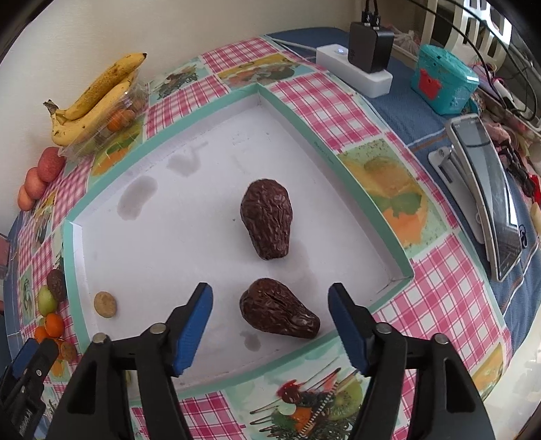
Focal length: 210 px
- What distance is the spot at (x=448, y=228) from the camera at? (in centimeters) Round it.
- Roughly 15 cm.
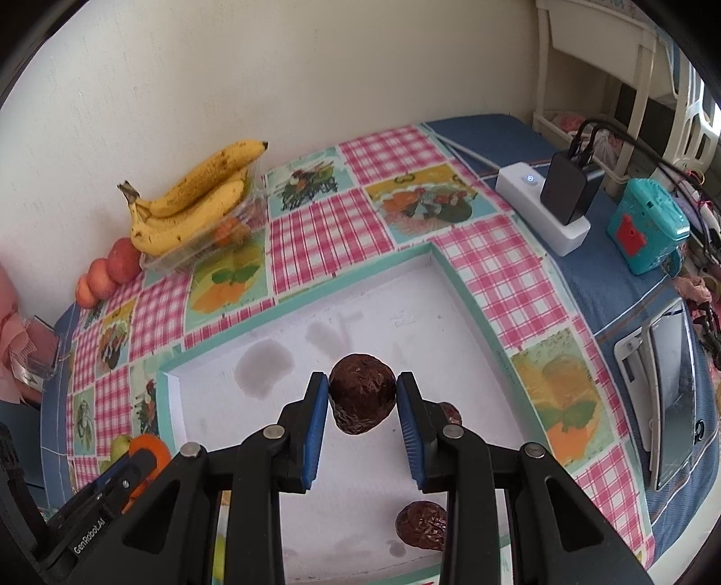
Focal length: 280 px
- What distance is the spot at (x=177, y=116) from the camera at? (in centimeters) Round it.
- Roughly 26 cm.
